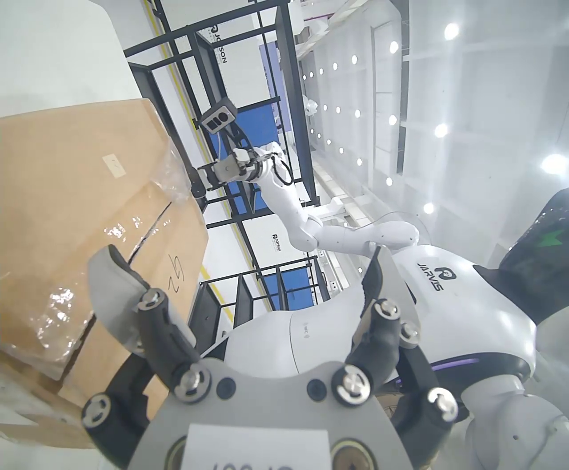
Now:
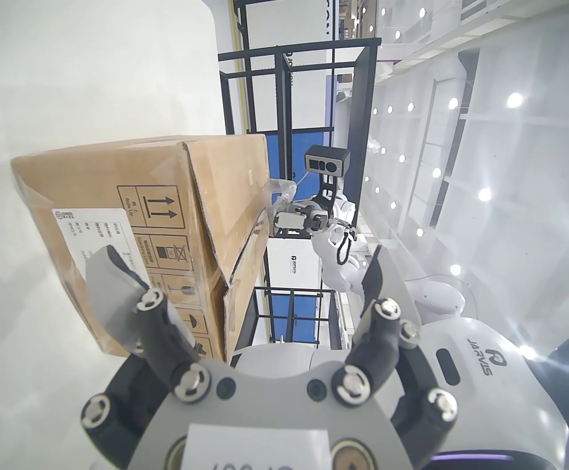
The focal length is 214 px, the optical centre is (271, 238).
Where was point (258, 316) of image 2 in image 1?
[252, 299]
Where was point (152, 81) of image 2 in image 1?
[50, 95]
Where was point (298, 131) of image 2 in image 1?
[247, 109]
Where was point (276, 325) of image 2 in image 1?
[274, 302]
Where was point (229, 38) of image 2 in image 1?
[147, 27]
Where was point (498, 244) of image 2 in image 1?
[462, 174]
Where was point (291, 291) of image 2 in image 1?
[277, 267]
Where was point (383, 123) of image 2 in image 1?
[332, 82]
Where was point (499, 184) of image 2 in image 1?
[452, 117]
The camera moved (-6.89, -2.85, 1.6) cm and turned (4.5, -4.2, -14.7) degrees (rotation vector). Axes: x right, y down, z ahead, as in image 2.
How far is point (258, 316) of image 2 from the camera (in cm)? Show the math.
In image 1: (252, 299)
Lens distortion: small
Corrected for the turn = (252, 299) rotated by (-4.5, 4.2, 14.7) degrees = (250, 312)
Parallax in x = 250 - 258 = -8 px, too small to triangulate
Estimated depth ≈ 196.5 cm
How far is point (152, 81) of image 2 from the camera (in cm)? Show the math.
In image 1: (50, 95)
Lens distortion: too large to triangulate
Estimated depth ≈ 32.2 cm
